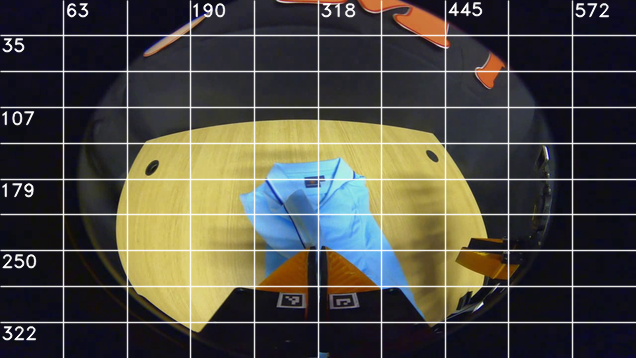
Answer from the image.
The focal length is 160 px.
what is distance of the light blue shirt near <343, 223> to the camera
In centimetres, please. 25.4cm.
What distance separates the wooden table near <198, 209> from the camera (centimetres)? 24.7cm.
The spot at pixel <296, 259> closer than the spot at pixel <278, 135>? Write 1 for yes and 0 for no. 1
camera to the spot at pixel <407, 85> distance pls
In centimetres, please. 31.3cm.
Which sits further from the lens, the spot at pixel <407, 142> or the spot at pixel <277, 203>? The spot at pixel <407, 142>.
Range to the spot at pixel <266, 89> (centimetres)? 29.8cm.
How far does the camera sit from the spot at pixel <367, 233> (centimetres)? 25.0cm.
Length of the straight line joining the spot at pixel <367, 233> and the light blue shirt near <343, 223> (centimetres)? 4.9cm.
